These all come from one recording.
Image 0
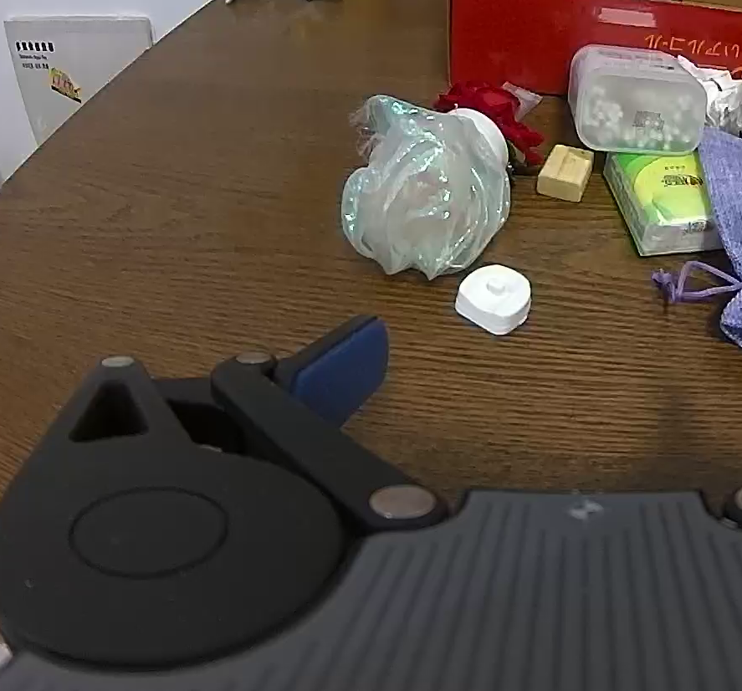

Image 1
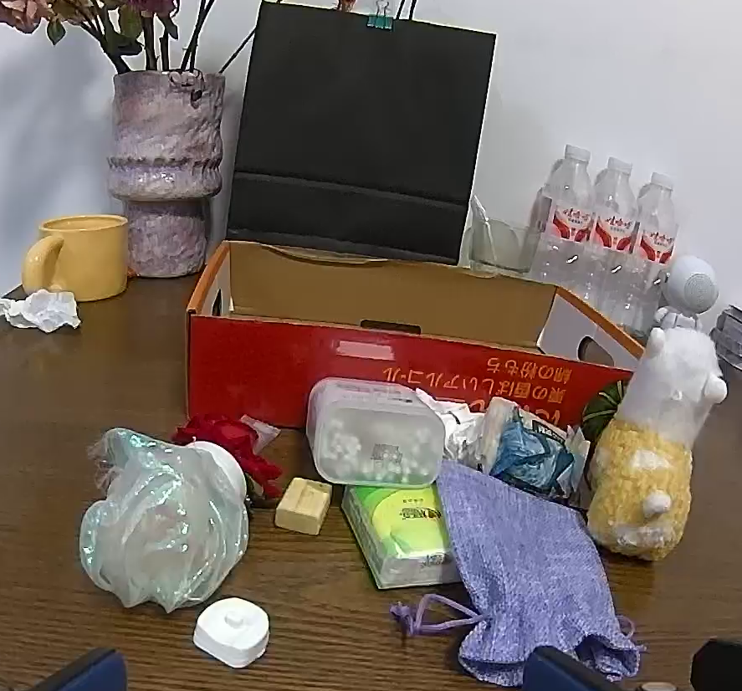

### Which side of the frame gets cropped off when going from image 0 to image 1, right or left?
Left

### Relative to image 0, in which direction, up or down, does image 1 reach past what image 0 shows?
Up

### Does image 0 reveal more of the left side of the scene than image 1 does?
Yes

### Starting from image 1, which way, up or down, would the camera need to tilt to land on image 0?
Down

